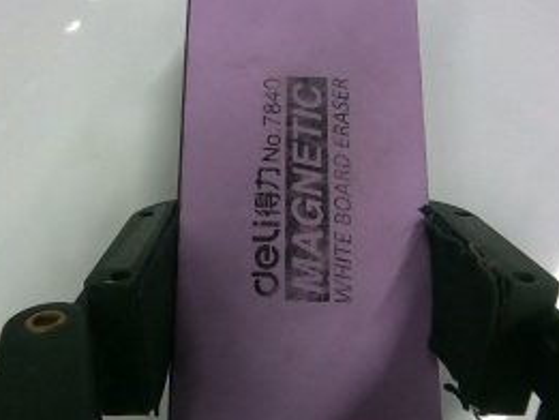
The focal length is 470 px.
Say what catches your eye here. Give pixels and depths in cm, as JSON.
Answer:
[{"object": "eraser", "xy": [305, 211], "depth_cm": 8.2}]

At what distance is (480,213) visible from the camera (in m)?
0.120

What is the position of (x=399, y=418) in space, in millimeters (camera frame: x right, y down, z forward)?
(20, 34, 77)

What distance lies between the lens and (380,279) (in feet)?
0.263

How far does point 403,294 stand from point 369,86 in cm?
3.9

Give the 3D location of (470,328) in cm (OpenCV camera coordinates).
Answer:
(2.9, 1.8, 7.1)

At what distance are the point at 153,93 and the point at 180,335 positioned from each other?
83mm

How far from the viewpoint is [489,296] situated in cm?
6.7

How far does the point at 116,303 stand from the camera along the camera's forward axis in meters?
0.064

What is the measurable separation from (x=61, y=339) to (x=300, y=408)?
3.9cm

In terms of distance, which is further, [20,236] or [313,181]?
[20,236]

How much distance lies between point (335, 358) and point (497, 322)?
0.025m

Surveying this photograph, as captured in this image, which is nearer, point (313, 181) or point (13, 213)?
point (313, 181)

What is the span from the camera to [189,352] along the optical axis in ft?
0.246

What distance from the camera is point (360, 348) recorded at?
0.077m

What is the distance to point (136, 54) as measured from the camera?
138 mm

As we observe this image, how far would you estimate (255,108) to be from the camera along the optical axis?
8.5 centimetres
